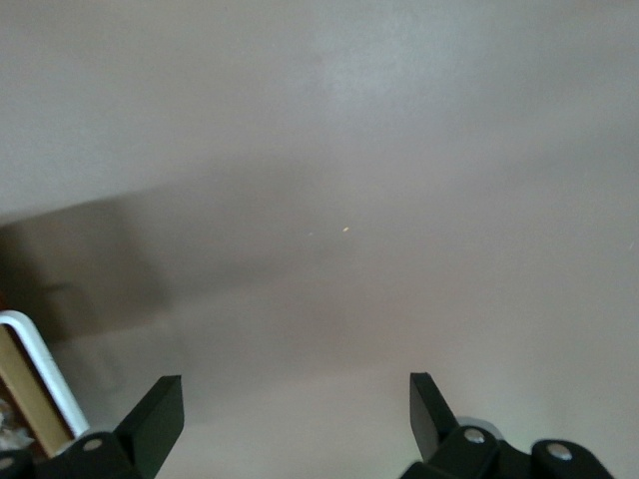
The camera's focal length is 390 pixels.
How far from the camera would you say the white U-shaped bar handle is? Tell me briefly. Close to 13.8in.
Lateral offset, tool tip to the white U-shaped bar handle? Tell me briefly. It comes to 10.6in left.
